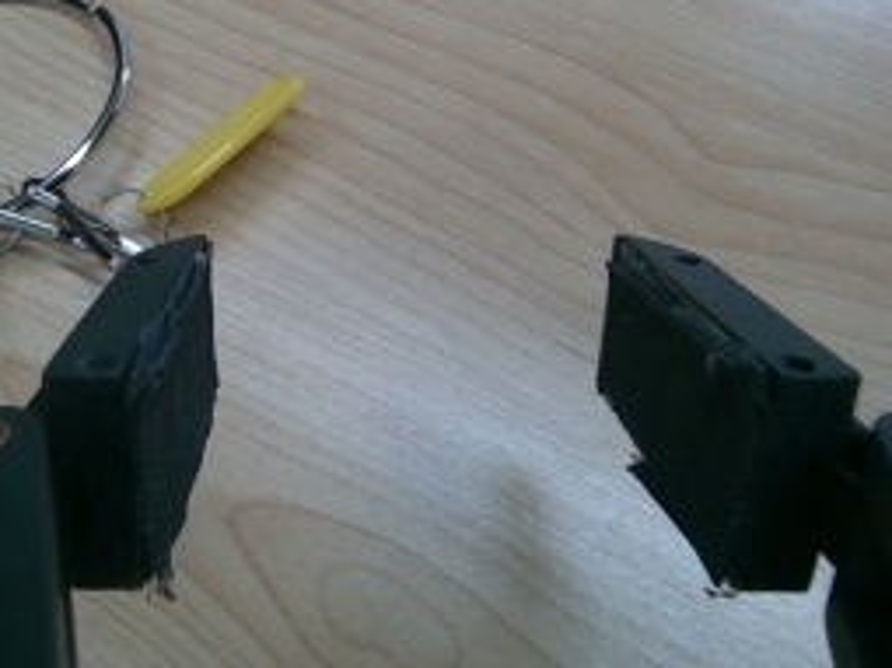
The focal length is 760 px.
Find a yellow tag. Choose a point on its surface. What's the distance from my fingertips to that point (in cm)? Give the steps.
Where the fingertips would meet: pixel (404, 306), depth ≈ 11.2 cm
Yellow tag: pixel (250, 117), depth ≈ 16.5 cm
Forward = object depth - fingertip depth = 16.5 - 11.2 = 5.3 cm
Right of the fingertips ≈ -2.9 cm
Down from the fingertips ≈ -3.7 cm
Straight-line distance = √(forward² + right² + down²) = √(5.3² + (-2.9)² + (-3.7)²) = 7.1 cm
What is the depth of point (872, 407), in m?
0.139
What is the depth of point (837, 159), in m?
0.168
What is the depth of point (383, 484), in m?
0.136
